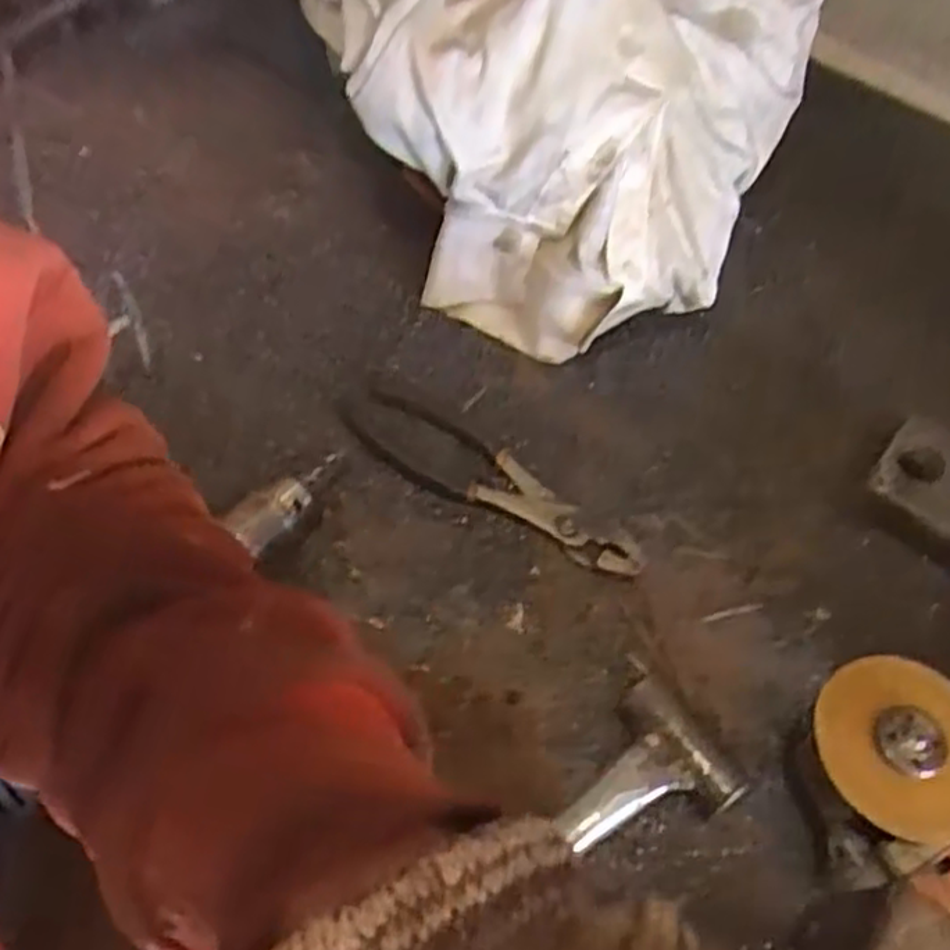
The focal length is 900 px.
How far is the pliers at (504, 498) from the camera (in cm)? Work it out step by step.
Edge pixels: (341, 401), (640, 571)
Actual size parallel to the image plane ≈ 20.6 cm
Size in the image = sqrt((640 - 341)^2 + (571 - 401)^2) = 344 px
Distance = focal length * actual size / size in the image = 900 * 20.6 / 344 = 53.9 cm
